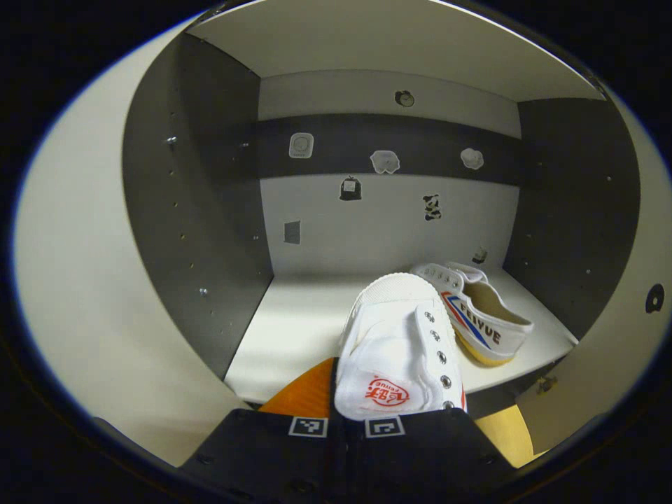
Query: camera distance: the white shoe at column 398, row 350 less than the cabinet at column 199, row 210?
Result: Yes.
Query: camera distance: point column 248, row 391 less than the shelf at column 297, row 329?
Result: Yes.
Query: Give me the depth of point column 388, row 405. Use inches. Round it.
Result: Roughly 3 inches.
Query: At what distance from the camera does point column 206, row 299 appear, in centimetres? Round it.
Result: 19 centimetres from the camera.
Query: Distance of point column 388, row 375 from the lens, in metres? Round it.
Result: Somewhere near 0.10 metres.
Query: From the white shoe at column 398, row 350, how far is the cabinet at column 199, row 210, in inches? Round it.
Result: They're about 8 inches apart.
